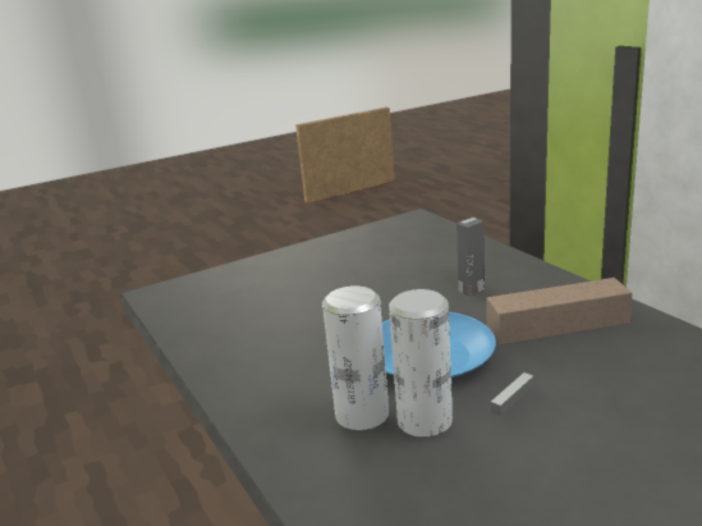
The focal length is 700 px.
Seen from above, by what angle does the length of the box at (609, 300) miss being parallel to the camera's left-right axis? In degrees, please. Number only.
9
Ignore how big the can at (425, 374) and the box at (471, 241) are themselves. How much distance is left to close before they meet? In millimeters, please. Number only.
250
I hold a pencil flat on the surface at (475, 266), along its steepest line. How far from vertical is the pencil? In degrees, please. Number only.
0
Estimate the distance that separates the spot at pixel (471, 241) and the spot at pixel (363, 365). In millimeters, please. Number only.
309
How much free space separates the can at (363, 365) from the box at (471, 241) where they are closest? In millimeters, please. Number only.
258
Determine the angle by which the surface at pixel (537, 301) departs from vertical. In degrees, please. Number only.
88
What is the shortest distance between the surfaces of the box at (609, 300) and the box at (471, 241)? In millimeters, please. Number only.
87
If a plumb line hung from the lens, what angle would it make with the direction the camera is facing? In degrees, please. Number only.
67
